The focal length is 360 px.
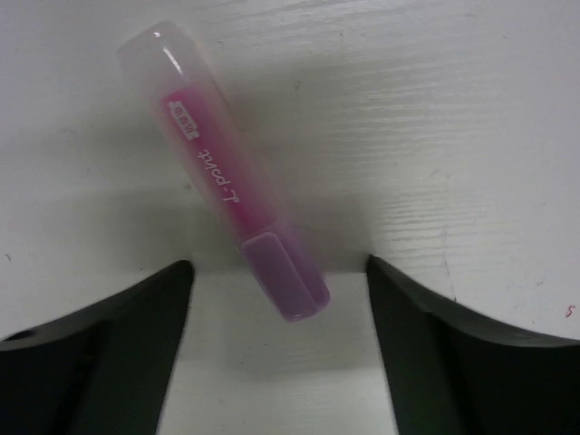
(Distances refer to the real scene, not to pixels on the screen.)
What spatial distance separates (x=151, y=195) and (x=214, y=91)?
4.7cm

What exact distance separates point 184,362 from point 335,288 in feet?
0.28

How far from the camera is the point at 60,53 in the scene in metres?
0.12

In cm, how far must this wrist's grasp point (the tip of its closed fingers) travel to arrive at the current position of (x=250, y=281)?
1.5

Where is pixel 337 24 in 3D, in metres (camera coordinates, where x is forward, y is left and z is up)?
(0.112, -0.014, 0.062)

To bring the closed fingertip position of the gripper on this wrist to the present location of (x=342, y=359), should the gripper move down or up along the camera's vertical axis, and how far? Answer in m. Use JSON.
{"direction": "down", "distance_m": 0.048}

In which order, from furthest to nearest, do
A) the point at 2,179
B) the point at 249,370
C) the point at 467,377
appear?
the point at 249,370, the point at 2,179, the point at 467,377

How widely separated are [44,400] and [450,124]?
0.441 feet

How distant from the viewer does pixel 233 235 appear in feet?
0.44

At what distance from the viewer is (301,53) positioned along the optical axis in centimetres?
11.6

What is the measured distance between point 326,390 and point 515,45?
0.552ft

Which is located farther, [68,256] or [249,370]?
[249,370]

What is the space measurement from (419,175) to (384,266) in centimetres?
3.7

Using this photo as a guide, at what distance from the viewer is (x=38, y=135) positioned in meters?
0.13

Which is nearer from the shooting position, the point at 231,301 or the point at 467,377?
the point at 467,377

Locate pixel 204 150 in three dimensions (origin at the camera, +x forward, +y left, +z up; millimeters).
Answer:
(119, 29, 23)

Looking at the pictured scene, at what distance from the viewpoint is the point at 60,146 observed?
130 mm

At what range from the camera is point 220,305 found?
160 mm

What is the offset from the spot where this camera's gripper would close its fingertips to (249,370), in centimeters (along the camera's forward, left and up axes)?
(2.8, 1.6, -5.5)

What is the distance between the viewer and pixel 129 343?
3.58 inches

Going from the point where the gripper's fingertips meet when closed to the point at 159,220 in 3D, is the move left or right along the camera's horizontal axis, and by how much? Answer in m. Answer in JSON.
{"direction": "left", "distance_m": 0.048}

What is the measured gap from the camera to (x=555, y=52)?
0.378 feet

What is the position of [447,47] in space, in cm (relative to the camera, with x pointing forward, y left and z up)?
(11.5, -5.0, 5.6)

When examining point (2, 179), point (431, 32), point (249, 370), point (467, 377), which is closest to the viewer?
point (467, 377)

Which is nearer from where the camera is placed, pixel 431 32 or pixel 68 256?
pixel 431 32

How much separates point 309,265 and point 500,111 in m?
0.09

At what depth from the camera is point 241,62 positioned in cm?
11.7
